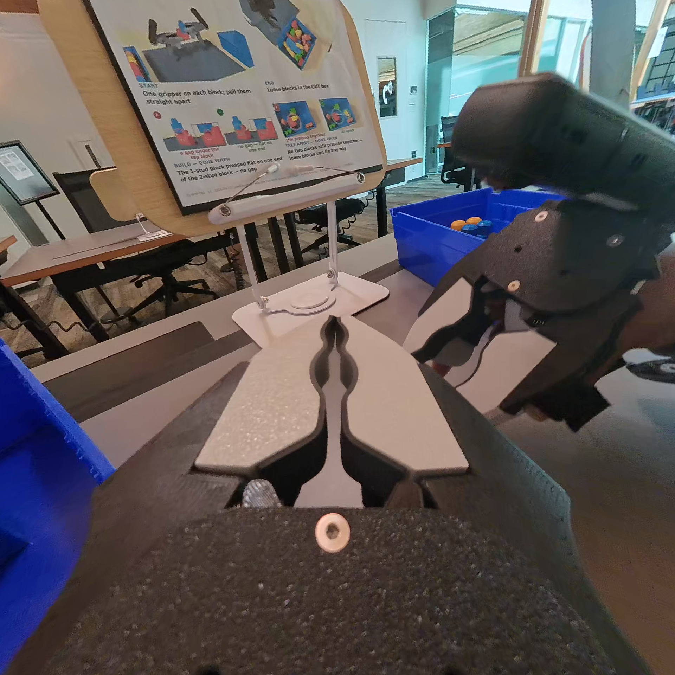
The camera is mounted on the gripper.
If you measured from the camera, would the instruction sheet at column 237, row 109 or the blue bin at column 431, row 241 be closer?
instruction sheet
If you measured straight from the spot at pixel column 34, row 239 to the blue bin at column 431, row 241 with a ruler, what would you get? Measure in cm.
592.8
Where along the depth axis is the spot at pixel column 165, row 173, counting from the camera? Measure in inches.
11.4
